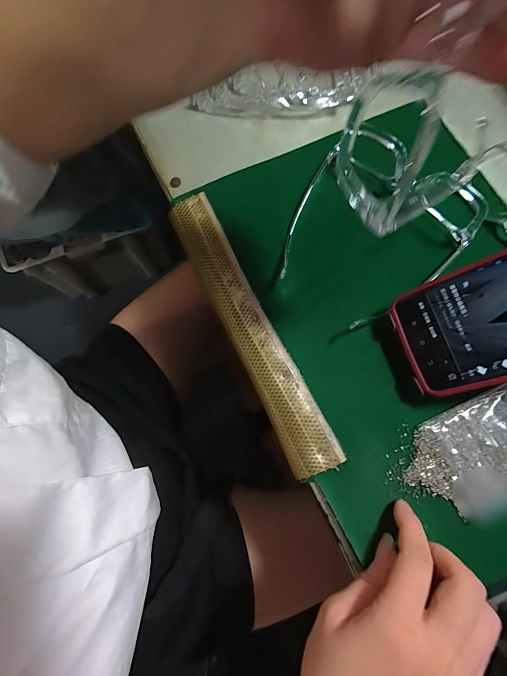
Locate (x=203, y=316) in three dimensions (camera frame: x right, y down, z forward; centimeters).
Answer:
(-8.3, -3.5, 52.1)

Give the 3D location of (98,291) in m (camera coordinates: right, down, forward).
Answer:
(-0.508, -0.154, 1.040)

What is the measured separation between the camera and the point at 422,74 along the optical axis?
1.016 feet

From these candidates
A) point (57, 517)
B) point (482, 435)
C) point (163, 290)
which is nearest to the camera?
point (57, 517)

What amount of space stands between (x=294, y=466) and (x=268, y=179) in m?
0.260

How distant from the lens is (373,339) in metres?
0.265

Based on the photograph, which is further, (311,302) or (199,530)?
(199,530)

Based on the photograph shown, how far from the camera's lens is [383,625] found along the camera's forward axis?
0.565ft

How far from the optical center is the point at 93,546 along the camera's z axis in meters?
0.181

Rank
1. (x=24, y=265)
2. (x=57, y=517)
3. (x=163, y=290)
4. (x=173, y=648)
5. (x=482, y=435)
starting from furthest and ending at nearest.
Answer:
(x=24, y=265) > (x=163, y=290) > (x=173, y=648) > (x=482, y=435) > (x=57, y=517)

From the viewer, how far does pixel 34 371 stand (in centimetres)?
20.5

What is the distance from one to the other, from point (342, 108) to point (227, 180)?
0.467 feet

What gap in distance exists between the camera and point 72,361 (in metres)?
0.433

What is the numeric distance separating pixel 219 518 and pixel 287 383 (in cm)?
25.2

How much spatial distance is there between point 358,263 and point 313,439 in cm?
15.9

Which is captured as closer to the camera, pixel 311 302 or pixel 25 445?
pixel 25 445

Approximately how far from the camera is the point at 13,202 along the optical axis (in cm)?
22.4

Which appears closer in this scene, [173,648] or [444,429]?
[444,429]

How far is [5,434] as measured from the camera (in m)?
0.173

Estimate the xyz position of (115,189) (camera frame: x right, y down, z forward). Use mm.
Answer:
(-290, -312, 665)

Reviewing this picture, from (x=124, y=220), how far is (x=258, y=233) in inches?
21.72

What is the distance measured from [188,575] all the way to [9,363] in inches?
11.68

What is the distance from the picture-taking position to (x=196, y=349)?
0.550 metres
